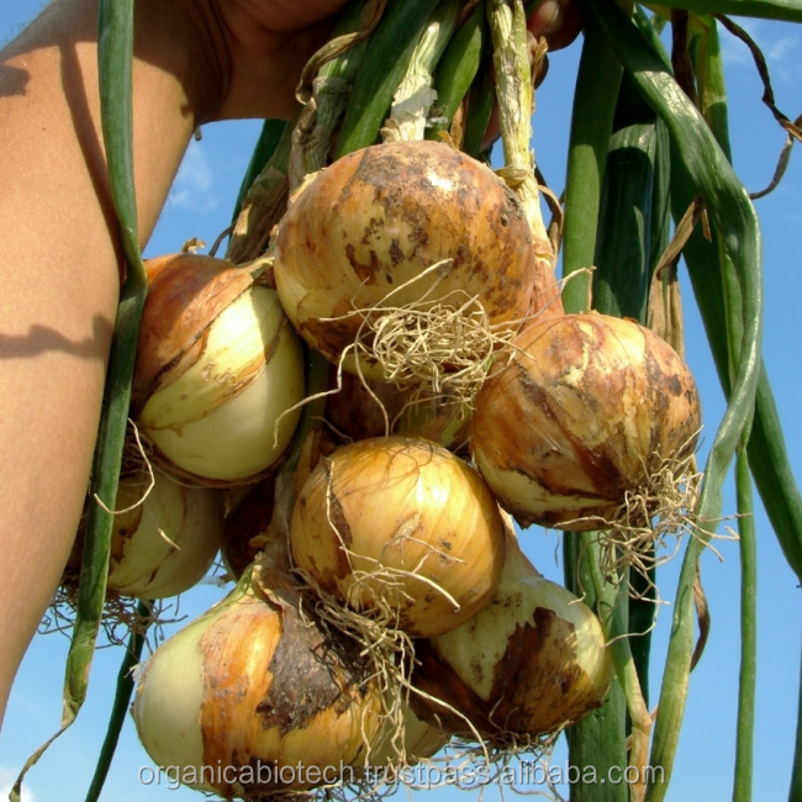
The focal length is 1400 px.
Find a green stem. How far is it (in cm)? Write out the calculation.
Location: (587, 158)
Edge pixels: (573, 311), (592, 17)
Span in pixels = √((592 − 573)² + (311 − 17)²) = 295 px
Physical span ≈ 11.3 cm
Depth = focal length × physical span / span in pixels = 1400 × 11.3 / 295 = 53.6 cm
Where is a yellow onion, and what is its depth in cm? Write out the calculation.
Location: (400, 242)
Edge pixels: (274, 267), (523, 217)
Span in pixels = √((523 − 274)² + (267 − 217)²) = 254 px
Physical span ≈ 7.9 cm
Depth = focal length × physical span / span in pixels = 1400 × 7.9 / 254 = 43.5 cm
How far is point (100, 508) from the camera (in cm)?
43.4
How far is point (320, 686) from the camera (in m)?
0.437
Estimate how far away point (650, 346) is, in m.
0.443
